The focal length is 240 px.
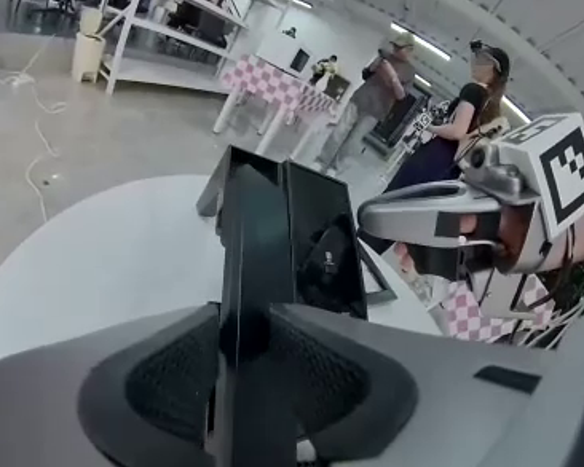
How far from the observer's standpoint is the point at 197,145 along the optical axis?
1.672m

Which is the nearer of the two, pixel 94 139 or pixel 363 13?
pixel 94 139

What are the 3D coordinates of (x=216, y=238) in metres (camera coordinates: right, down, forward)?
(-0.075, 0.006, 0.232)

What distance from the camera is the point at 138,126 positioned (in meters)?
1.366

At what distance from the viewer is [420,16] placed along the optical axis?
3.121 meters

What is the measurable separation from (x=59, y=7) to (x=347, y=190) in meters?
3.698

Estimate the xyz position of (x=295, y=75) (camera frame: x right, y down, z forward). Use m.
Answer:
(0.068, -1.117, 1.505)

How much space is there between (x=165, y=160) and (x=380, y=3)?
507.0 centimetres

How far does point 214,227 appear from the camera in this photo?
0.239 m

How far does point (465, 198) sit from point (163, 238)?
0.250 meters

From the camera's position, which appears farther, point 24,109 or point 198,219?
point 24,109

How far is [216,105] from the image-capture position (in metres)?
2.529

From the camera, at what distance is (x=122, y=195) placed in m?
0.190

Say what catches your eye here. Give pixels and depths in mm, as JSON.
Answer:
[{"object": "black handset", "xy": [331, 259], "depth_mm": 182}]

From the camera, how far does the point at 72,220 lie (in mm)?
145

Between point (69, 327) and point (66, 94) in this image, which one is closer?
point (69, 327)

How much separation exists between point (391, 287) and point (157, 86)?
9.214ft

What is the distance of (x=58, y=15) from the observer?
3.889ft
